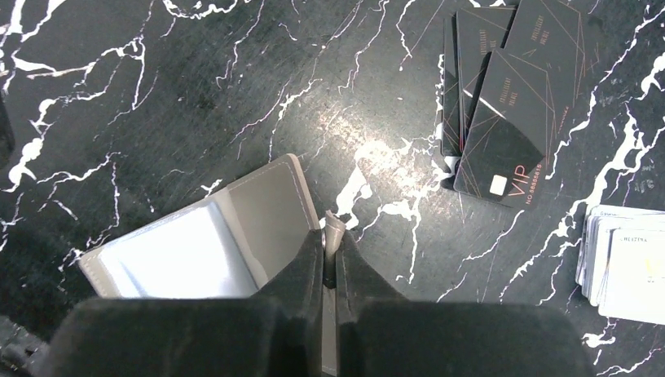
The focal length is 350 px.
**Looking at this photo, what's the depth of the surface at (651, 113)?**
About 22.7 cm.

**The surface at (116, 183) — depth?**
About 20.5 cm.

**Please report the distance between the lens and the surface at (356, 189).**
About 21.6 cm.

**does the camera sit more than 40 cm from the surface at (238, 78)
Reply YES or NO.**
NO.

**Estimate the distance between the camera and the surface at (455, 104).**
About 21.5 cm.

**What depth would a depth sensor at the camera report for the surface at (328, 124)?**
About 21.2 cm.

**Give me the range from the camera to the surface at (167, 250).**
About 19.9 cm.

